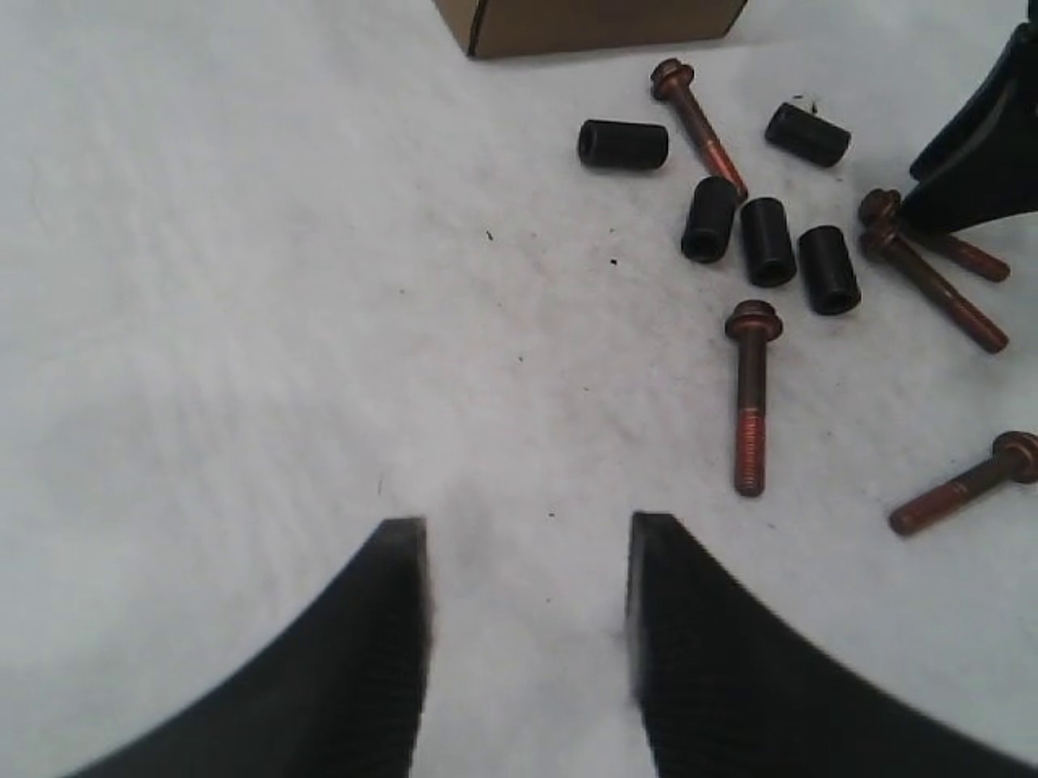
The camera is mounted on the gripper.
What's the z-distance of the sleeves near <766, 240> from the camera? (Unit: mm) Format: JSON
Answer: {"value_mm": 315}
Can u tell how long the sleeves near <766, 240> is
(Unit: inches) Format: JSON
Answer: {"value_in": 1.5}
